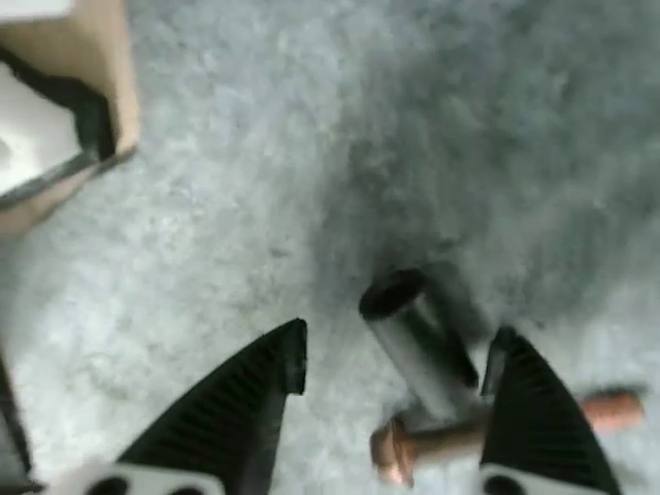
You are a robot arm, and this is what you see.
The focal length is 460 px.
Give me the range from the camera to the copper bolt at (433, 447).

13.8cm

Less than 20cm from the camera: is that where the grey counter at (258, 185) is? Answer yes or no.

yes

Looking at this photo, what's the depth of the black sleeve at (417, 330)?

11.6cm

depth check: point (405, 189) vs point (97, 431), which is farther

point (97, 431)

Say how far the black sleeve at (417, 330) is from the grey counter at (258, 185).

5.3cm

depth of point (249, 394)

9.7cm

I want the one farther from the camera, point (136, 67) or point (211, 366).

point (211, 366)

